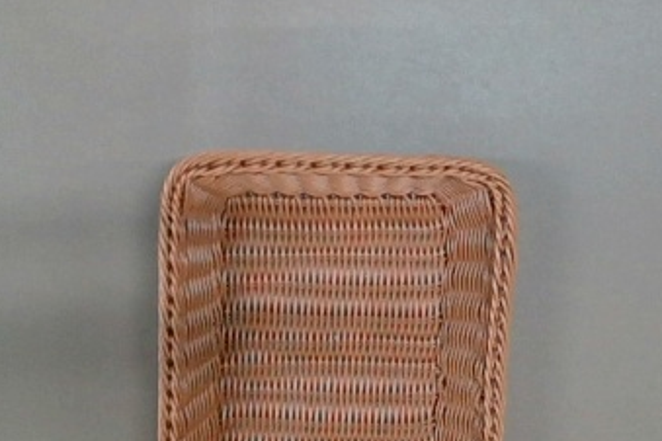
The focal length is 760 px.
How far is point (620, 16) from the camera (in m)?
0.568
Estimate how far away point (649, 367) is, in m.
0.597
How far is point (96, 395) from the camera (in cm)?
58.8
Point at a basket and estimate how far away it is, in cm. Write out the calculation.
Position in the image: (334, 287)
Edges: (161, 385), (503, 388)
Size in pixels = √((503 − 161)² + (388 − 385)²) = 342 px
Actual size ≈ 24.2 cm
Depth = focal length × actual size / size in pixels = 760 × 24.2 / 342 = 53.8 cm
